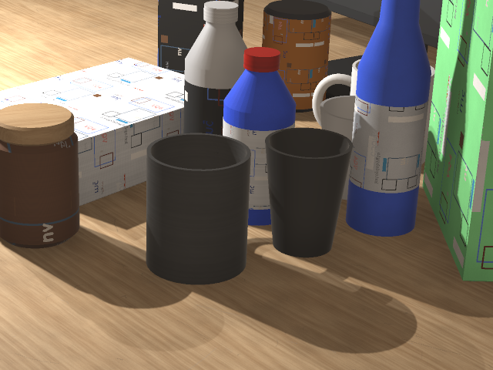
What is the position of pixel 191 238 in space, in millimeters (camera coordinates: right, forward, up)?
(-41, 826, -40)

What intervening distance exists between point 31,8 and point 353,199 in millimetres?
816

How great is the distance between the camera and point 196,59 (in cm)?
96.6

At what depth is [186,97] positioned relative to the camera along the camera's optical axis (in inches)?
38.91

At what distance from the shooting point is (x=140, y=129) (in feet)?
3.268

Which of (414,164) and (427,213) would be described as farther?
(427,213)

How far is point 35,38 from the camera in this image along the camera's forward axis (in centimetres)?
145.2

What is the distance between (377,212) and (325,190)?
8.1cm

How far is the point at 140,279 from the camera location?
846mm

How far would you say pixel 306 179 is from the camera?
33.67 inches

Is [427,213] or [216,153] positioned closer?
[216,153]

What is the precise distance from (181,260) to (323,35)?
1.444 feet

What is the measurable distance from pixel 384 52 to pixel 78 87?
1.099ft

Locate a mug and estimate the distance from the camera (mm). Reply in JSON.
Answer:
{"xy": [197, 207], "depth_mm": 816}

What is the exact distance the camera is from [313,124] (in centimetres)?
118.4

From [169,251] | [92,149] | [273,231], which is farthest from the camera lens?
[92,149]

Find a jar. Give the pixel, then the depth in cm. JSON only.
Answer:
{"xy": [38, 175], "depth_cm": 85.7}

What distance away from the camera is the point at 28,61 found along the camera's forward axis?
1.356 m

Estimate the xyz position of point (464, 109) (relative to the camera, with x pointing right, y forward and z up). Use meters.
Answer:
(0.172, 0.872, 0.059)
